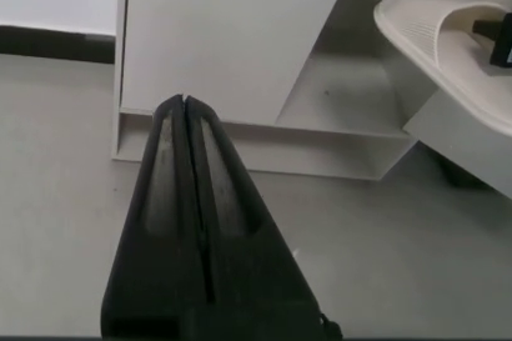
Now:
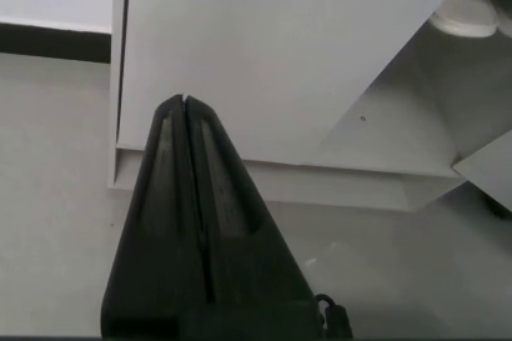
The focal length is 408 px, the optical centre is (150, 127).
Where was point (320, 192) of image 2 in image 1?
[295, 162]
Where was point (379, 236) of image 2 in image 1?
[347, 197]
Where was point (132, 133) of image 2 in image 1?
[135, 93]
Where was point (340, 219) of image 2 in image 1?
[313, 184]
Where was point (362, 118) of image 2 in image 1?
[323, 90]
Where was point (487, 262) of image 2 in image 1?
[442, 218]
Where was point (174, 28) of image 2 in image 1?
out of view
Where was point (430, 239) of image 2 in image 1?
[392, 199]
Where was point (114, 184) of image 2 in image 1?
[117, 154]
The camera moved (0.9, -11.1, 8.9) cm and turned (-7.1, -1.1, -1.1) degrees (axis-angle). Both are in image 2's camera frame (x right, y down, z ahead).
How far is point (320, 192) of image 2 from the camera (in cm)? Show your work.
In image 1: (295, 162)
Lens distortion: small
Corrected for the turn = (295, 162) rotated by (7.1, 1.1, 1.1) degrees = (303, 114)
Disparity in y = 114 - 192 = -78 px
Pixels from centre = 114 - 127 = -13 px
Depth = (focal length * move down - pixels from centre * move ahead) / disparity = (408 * (-11.1) - (-13) * 8.9) / (-78) = (-4528.8 - (-115.7)) / (-78) = -4413.1 / (-78) = 56.6 cm
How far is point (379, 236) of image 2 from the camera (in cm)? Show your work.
In image 1: (347, 197)
Lens distortion: small
Corrected for the turn = (347, 197) rotated by (7.1, 1.1, 1.1) degrees = (353, 150)
Disparity in y = 150 - 236 = -86 px
Pixels from centre = 150 - 127 = 23 px
Depth = (focal length * move down - pixels from centre * move ahead) / disparity = (408 * (-11.1) - 23 * 8.9) / (-86) = (-4528.8 - 204.7) / (-86) = -4733.5 / (-86) = 55.0 cm
